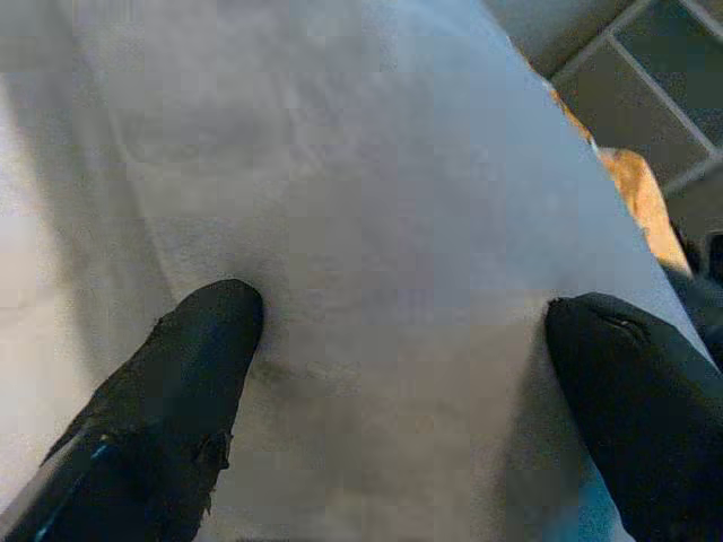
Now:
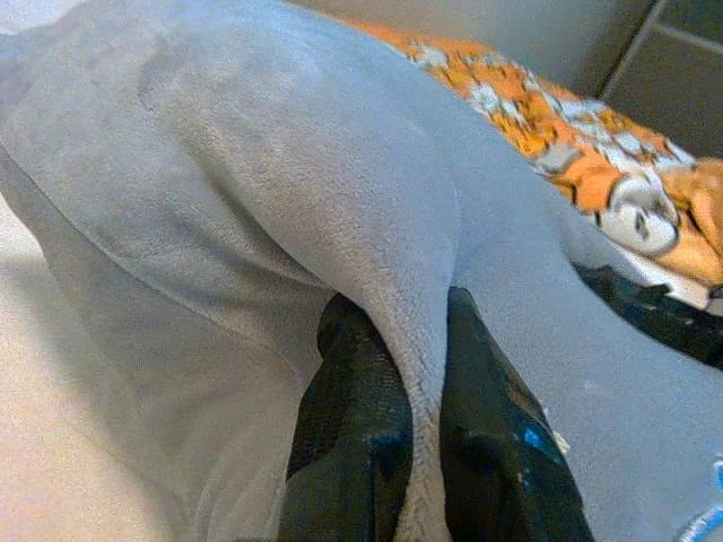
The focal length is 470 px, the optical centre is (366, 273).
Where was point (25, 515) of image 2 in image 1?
out of view
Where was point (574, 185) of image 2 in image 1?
hidden
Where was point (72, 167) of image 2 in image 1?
out of view
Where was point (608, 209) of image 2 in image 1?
hidden
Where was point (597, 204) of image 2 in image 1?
hidden
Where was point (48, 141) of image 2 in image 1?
out of view
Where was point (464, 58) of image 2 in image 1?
out of view
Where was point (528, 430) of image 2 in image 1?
on the gripper
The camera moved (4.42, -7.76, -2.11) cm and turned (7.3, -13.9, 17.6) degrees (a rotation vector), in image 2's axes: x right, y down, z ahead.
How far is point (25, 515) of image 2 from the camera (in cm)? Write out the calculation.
Match in image 1: out of view, so can't triangulate
Depth by eye ≈ 22.1 cm
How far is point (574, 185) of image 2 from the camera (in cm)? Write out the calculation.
Match in image 1: hidden, so can't triangulate
Depth by eye ≈ 64.1 cm
